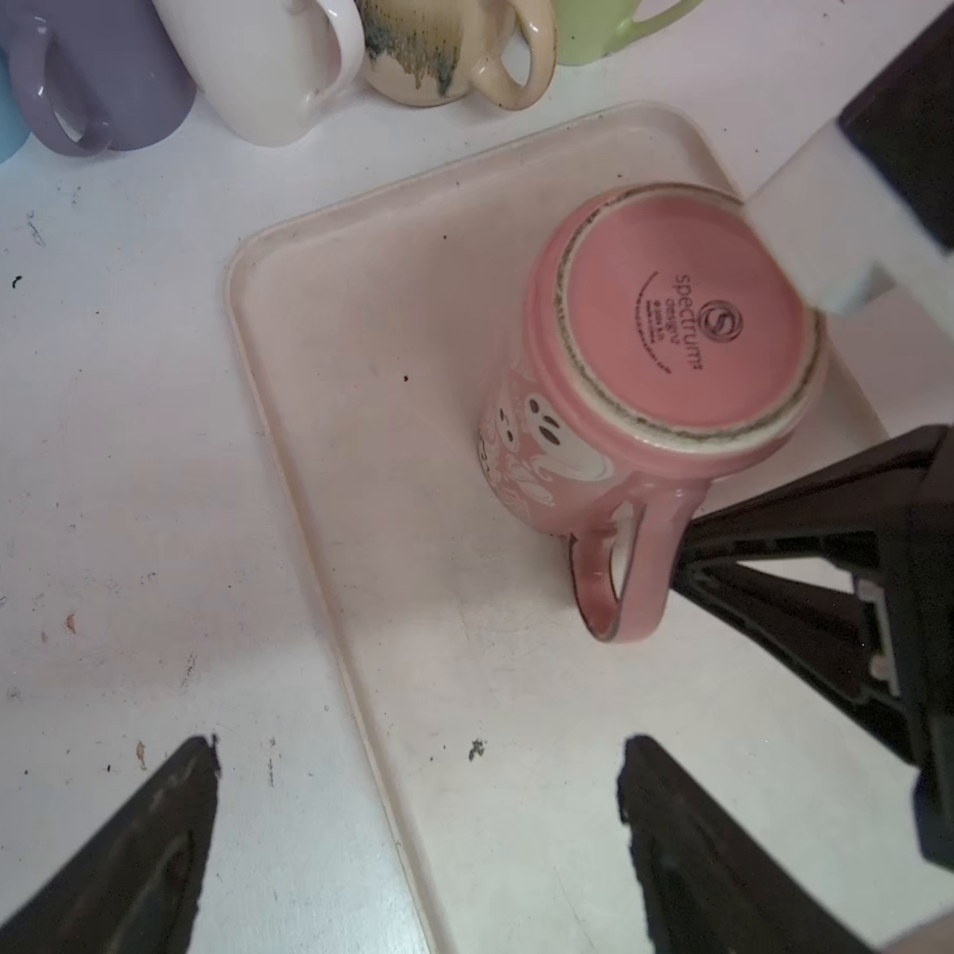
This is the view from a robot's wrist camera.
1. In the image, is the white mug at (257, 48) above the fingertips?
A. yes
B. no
A.
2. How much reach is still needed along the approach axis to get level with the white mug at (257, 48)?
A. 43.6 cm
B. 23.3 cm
B.
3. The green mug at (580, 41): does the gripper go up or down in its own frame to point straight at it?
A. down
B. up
B.
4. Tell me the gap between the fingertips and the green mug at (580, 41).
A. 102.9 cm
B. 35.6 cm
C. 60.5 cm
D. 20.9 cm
B.
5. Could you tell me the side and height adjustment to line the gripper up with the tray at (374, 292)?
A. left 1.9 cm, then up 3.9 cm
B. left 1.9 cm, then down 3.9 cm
A.
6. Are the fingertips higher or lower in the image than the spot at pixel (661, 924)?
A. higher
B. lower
A.
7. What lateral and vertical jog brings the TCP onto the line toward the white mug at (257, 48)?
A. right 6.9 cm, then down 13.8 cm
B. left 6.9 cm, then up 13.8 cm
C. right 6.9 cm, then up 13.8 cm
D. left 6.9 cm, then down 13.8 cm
B.
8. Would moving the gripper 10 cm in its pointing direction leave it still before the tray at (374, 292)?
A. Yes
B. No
A.
